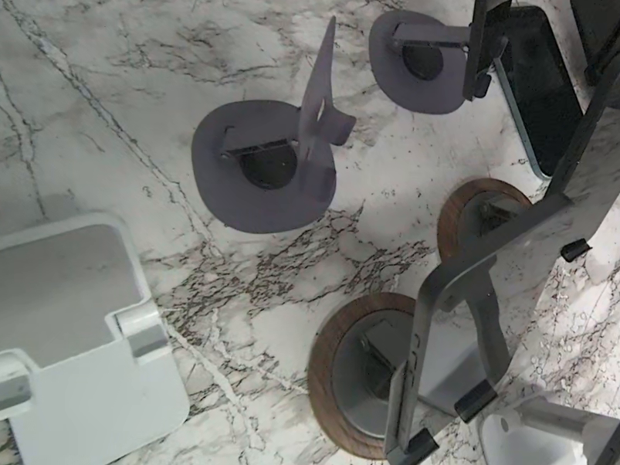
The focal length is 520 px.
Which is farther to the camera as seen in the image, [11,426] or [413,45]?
[413,45]

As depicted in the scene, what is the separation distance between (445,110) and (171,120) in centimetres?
18.6

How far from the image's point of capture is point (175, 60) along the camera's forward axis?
356 mm

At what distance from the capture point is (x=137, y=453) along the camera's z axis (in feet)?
0.989

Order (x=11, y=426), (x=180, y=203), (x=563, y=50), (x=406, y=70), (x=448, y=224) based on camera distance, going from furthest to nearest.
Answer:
(x=563, y=50) → (x=406, y=70) → (x=448, y=224) → (x=180, y=203) → (x=11, y=426)

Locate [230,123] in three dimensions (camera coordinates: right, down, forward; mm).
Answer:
(-44, -64, 352)

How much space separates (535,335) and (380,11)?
26.0cm

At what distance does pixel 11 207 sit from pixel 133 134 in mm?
65

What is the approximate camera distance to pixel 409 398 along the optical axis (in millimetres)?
217

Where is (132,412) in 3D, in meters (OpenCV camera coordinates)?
(-0.080, 0.082, 0.298)

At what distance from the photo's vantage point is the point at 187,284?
12.79 inches

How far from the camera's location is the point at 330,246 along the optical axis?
13.57 inches

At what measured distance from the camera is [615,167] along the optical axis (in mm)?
256

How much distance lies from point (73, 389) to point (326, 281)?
5.17 inches

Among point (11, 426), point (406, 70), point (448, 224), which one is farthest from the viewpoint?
point (406, 70)

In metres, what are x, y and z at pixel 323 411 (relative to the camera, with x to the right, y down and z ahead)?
(0.011, 0.096, 0.314)

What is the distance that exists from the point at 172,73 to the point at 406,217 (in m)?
0.166

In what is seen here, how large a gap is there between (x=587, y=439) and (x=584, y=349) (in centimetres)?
13.0

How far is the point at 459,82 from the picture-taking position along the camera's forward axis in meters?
0.396

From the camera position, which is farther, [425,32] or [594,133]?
[425,32]

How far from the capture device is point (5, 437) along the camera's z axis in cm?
29.6

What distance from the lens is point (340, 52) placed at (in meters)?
0.381

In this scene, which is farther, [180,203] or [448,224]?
[448,224]
